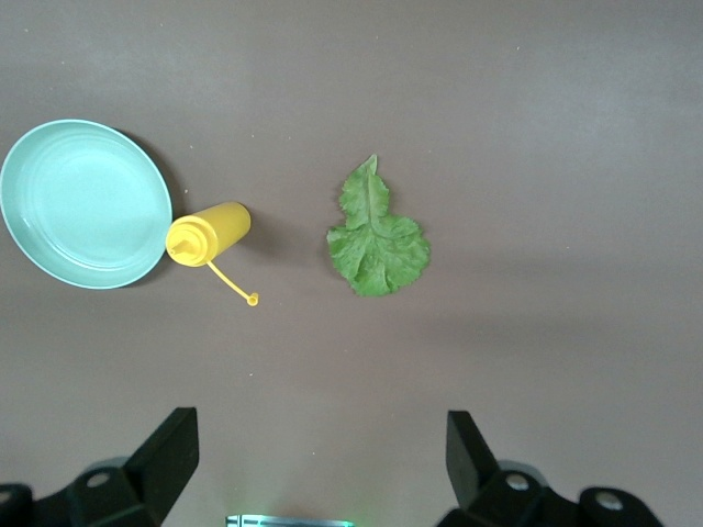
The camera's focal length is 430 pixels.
How far left or right of the fingertips is the yellow squeeze bottle at x=199, y=236 (inches)? Use a full sentence.
Answer: Measured left/right from the fingertips, the yellow squeeze bottle at x=199, y=236 sits 4.9 inches left.
How much further along its pointing direction must the tool tip go to reach the level of the yellow squeeze bottle at x=199, y=236 (inches)? Use a full sentence.
Answer: The approach depth from the fingertips to the yellow squeeze bottle at x=199, y=236 is about 8.8 inches.
